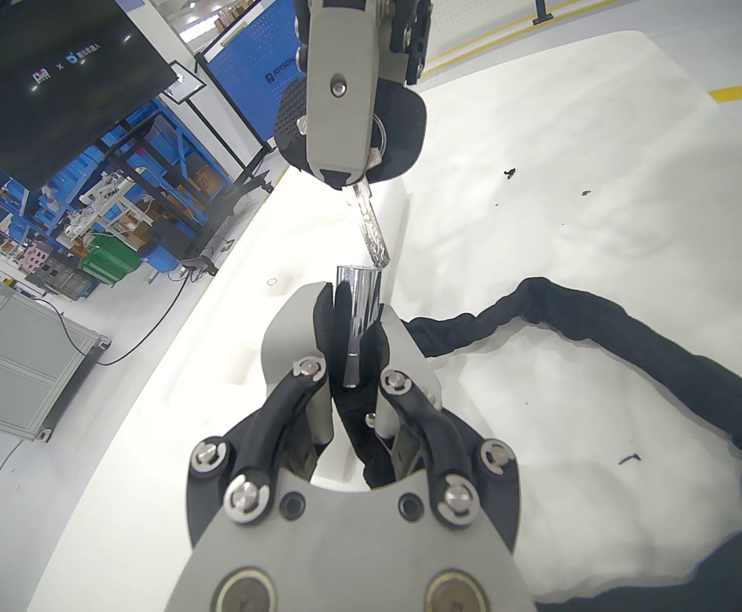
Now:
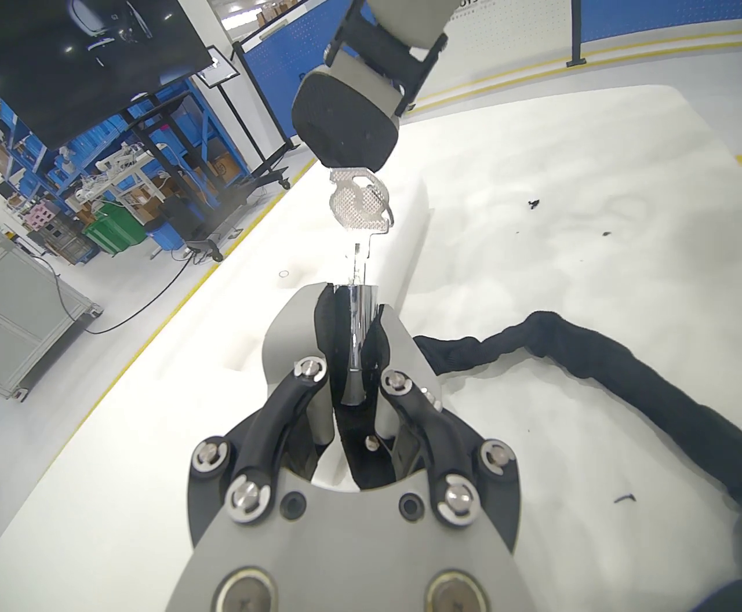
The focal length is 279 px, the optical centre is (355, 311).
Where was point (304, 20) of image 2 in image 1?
[262, 20]
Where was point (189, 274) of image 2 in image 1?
[188, 292]
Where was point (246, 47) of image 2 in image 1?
[208, 57]
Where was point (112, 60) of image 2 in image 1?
[78, 92]
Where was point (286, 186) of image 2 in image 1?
[270, 190]
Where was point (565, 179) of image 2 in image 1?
[540, 141]
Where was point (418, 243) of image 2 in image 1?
[401, 229]
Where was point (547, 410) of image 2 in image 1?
[545, 378]
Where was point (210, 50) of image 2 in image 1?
[173, 66]
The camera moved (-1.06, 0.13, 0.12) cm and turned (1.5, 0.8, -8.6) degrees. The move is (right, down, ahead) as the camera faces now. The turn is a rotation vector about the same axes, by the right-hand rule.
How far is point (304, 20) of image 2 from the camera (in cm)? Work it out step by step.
Same point in image 1: (262, 20)
Lens distortion: too large to triangulate
Estimated depth: about 235.8 cm
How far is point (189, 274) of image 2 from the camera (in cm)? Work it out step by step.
Same point in image 1: (188, 292)
Lens distortion: small
Without the rotation = (188, 292) rotated by (-1.5, -0.8, 8.6) degrees = (187, 274)
Disparity in x = 187 - 189 = -2 px, too small to triangulate
Estimated depth: about 209.9 cm
